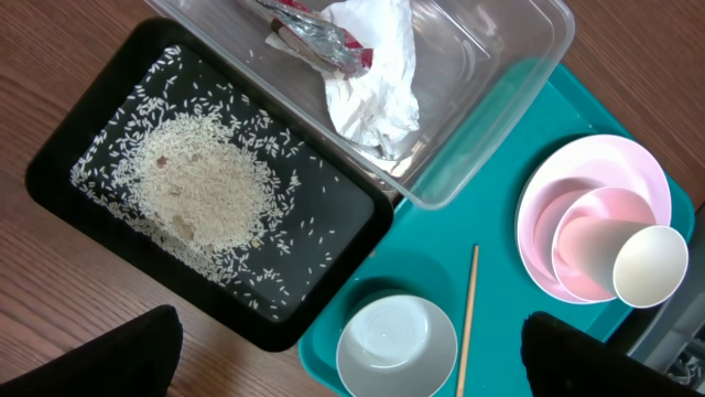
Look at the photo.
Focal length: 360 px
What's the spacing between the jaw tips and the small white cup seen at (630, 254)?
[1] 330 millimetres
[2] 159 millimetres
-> 1
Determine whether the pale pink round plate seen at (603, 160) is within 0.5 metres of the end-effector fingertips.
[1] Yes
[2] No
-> 1
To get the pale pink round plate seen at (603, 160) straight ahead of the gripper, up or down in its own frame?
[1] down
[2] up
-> 1
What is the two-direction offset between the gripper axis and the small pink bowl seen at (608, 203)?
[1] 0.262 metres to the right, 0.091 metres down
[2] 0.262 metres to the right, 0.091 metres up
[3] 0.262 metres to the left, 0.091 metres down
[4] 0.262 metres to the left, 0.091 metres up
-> 1
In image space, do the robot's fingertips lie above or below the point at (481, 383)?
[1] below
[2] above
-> 2
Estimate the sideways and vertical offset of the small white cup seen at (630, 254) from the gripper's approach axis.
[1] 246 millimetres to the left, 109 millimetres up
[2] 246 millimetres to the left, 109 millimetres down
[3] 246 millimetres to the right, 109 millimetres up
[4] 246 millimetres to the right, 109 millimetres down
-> 4
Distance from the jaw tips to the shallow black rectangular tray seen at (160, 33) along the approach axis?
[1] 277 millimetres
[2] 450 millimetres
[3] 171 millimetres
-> 1
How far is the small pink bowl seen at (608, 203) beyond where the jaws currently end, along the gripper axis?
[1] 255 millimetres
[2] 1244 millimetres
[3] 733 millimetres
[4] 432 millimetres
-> 1
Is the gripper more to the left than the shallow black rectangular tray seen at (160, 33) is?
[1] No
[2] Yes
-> 1
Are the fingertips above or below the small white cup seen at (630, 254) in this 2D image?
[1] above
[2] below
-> 2
